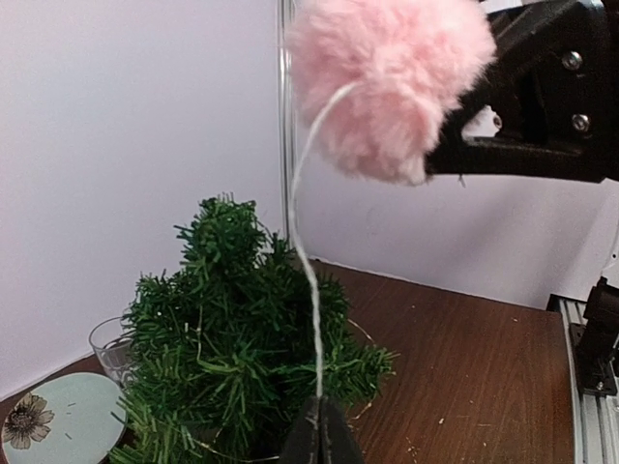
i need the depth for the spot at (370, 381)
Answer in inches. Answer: 7.5
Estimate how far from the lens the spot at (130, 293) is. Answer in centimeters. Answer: 54.5
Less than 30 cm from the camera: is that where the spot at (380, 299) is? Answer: No
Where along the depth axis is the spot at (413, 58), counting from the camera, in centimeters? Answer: 6.0
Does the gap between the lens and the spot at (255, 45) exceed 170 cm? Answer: No
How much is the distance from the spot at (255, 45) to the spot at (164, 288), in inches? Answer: 28.6
